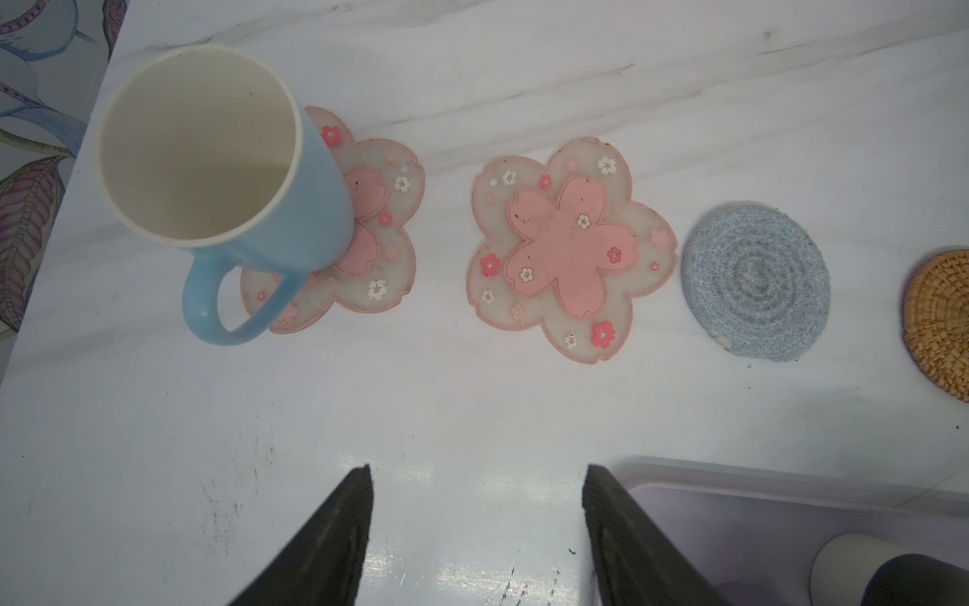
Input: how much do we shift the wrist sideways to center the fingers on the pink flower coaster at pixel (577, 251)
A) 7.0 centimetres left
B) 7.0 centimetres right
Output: B) 7.0 centimetres right
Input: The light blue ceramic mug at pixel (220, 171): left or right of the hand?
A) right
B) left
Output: B) left
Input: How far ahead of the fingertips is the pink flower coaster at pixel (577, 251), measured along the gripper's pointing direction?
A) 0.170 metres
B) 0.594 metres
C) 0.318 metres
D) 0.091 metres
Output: A) 0.170 metres
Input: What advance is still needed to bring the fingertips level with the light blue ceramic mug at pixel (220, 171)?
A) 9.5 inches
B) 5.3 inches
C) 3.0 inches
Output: B) 5.3 inches
